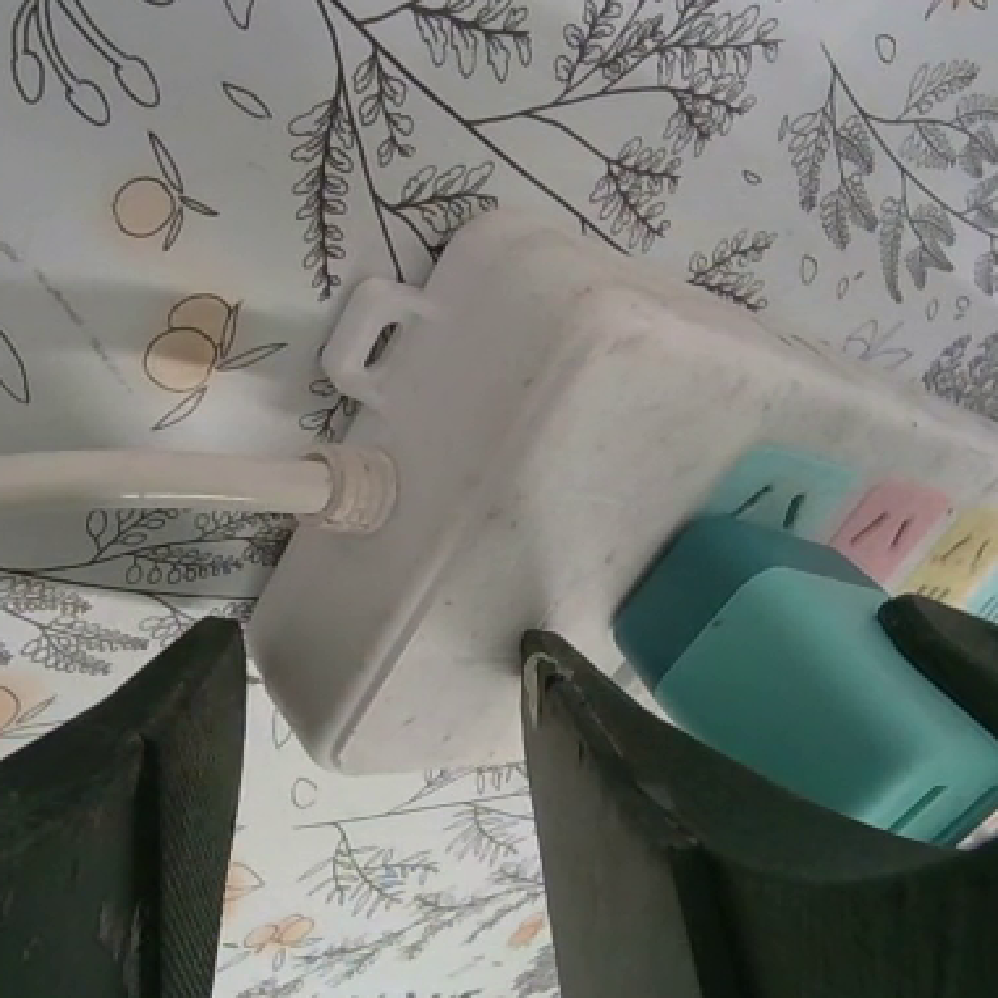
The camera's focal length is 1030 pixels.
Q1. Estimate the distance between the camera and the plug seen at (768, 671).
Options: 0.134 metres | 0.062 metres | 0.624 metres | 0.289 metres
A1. 0.134 metres

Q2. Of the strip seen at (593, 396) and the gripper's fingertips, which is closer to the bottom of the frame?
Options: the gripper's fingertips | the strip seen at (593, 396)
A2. the gripper's fingertips

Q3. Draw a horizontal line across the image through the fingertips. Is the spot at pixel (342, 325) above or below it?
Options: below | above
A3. above

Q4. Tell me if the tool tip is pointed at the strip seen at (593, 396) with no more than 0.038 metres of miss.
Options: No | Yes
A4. No

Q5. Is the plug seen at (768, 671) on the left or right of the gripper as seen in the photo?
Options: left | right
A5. right

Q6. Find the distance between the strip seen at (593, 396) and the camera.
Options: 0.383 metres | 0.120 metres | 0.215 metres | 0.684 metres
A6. 0.120 metres

